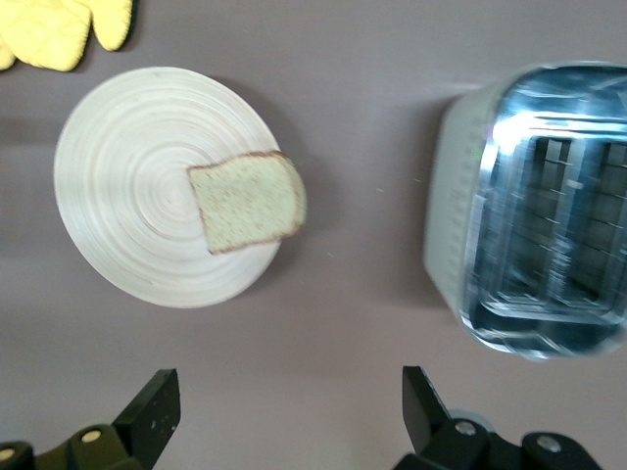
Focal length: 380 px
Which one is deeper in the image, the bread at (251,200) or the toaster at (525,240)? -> bread
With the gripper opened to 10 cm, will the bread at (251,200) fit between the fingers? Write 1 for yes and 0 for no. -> 0
